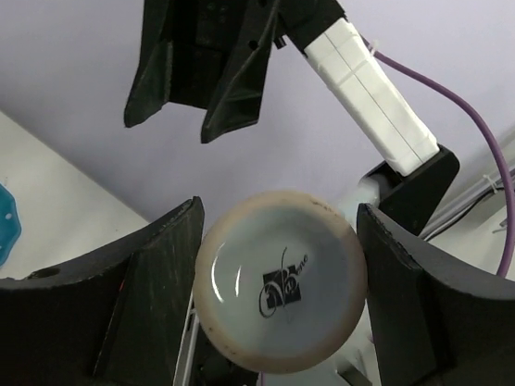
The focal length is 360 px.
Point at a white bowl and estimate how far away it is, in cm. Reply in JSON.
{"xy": [281, 281], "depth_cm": 12.6}
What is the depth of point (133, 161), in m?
0.686
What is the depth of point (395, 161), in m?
0.401
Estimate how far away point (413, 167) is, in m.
0.400
